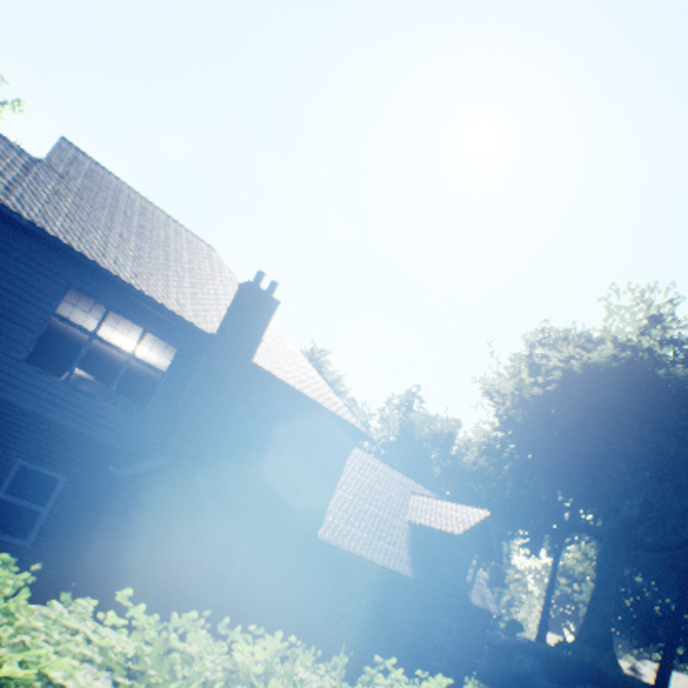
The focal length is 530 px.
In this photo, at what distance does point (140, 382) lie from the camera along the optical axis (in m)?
22.8

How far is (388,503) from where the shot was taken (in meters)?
20.9

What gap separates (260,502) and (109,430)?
4.52 metres

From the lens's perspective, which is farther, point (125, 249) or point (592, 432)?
point (592, 432)

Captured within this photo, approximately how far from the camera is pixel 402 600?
17552 mm

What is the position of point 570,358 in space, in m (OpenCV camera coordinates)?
(18.62, 1.44, 43.60)

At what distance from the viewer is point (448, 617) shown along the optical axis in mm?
19000

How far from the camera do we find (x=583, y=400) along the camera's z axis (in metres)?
41.4

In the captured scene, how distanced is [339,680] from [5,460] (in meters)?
9.62

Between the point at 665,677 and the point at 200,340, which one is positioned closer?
the point at 200,340

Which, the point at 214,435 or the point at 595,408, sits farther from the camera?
the point at 595,408

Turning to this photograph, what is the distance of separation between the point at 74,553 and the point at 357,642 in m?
9.36

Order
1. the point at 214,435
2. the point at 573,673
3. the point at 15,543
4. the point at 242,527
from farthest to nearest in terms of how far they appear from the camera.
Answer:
the point at 573,673 > the point at 242,527 > the point at 214,435 > the point at 15,543

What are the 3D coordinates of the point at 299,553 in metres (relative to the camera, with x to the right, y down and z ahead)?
(-1.31, 6.18, 15.07)

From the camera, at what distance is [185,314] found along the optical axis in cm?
1339

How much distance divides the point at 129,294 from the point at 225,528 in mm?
6401

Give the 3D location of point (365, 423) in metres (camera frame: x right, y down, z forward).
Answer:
(2.97, 11.18, 71.61)

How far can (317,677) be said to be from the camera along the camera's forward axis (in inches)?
207

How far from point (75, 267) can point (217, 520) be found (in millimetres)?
6969

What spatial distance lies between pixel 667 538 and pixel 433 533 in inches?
1304

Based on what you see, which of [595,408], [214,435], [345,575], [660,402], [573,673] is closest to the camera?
[214,435]

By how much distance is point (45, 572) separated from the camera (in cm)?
1107

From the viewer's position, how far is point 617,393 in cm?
4010
